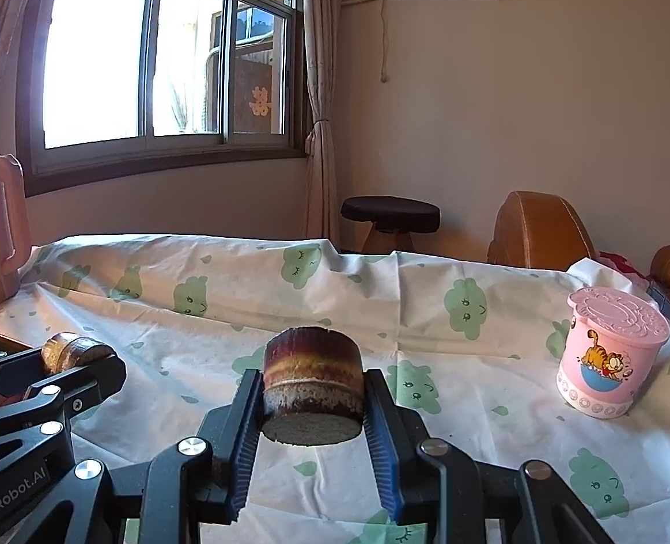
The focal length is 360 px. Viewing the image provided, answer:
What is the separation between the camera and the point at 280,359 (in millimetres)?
105

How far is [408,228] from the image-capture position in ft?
6.455

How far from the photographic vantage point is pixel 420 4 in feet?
6.239

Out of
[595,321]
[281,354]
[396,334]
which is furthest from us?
[396,334]

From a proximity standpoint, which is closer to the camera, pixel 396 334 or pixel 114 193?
pixel 396 334

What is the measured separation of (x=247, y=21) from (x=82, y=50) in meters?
1.109

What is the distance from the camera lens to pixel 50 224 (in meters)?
0.936

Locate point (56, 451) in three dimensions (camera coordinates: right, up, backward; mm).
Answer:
(-79, -51, -67)

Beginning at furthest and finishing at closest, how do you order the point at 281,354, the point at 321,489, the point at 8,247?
the point at 8,247 → the point at 321,489 → the point at 281,354

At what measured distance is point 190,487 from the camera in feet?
0.205

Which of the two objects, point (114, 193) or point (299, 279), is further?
point (114, 193)

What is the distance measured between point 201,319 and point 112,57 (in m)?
1.426

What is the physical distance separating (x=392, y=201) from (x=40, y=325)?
207.7 cm

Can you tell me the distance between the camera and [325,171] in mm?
2283

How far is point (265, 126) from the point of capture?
6.902ft

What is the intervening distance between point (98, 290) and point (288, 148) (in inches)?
77.50

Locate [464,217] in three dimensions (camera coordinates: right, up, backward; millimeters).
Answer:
(874, 369, -2264)

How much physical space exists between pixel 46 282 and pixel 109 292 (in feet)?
0.421

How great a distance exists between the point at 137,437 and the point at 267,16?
243.3 cm

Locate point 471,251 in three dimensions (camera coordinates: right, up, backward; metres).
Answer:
(0.939, 0.147, -2.304)

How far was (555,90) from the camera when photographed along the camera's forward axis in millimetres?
1719

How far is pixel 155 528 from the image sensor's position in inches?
1.82

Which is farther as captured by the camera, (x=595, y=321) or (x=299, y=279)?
(x=299, y=279)
